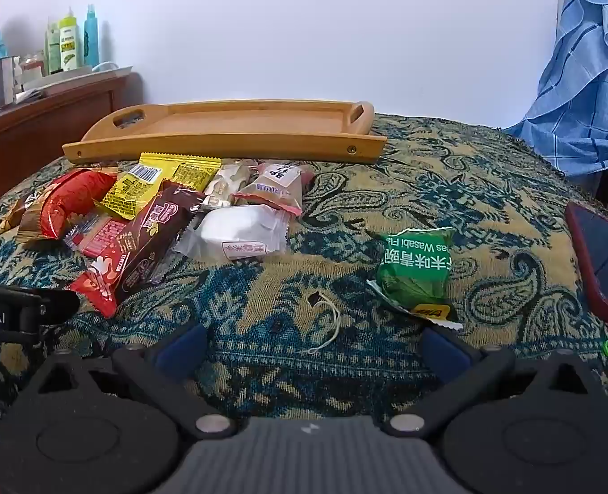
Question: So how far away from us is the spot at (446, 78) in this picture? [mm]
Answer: 620

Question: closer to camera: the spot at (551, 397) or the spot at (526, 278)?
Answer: spot at (551, 397)

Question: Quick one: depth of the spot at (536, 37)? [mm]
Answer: 515

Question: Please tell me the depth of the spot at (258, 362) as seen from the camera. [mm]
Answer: 138

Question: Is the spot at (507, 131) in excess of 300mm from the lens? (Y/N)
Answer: Y

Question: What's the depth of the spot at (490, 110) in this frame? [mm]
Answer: 639

